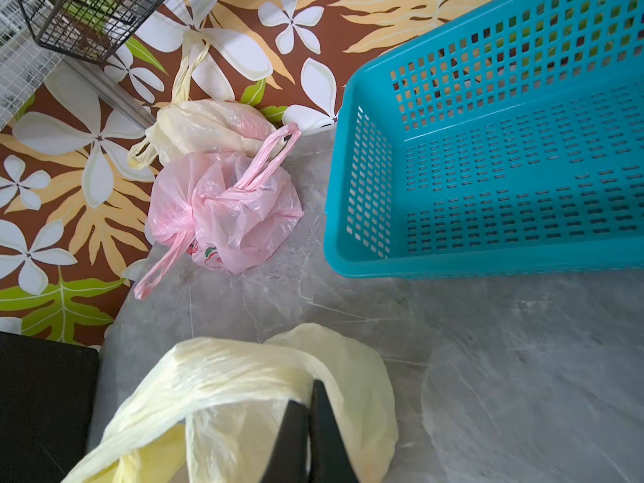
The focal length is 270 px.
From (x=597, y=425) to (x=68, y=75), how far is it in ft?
3.04

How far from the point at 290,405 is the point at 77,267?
2.356ft

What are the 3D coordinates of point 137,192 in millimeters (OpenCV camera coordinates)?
(-473, -116, 665)

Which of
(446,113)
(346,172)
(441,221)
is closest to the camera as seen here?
(346,172)

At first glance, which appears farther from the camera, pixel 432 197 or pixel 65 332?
pixel 65 332

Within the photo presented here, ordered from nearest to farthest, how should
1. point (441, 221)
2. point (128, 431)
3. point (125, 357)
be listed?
point (128, 431)
point (441, 221)
point (125, 357)

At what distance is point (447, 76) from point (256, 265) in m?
0.33

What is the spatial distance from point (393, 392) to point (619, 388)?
157mm

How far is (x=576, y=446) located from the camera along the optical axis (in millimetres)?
199

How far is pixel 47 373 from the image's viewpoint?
17.23 inches

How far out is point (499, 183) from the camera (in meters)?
0.30

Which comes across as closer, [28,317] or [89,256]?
[28,317]

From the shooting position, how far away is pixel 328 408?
79mm

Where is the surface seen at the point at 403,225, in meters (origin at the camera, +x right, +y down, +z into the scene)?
(0.096, -0.018, 0.332)

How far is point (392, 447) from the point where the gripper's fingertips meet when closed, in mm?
191

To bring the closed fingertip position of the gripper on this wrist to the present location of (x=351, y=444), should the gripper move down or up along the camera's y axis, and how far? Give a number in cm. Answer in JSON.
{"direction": "down", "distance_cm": 7.2}

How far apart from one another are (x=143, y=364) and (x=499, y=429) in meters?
0.52

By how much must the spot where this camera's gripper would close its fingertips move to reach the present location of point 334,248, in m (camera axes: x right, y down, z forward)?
(0.016, -0.045, 0.143)

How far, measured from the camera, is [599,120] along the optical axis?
0.28 meters

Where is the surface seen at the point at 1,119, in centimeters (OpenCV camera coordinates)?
(-46.1, -16.4, 36.0)

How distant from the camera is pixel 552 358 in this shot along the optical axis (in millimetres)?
224

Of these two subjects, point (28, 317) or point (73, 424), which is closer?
point (73, 424)

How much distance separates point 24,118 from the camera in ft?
1.60

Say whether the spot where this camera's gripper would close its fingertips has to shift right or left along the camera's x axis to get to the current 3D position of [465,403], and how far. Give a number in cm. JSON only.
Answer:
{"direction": "right", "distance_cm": 12.5}

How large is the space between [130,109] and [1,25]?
0.22 m

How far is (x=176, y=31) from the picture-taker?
44.5 cm

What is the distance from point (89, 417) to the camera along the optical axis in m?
0.46
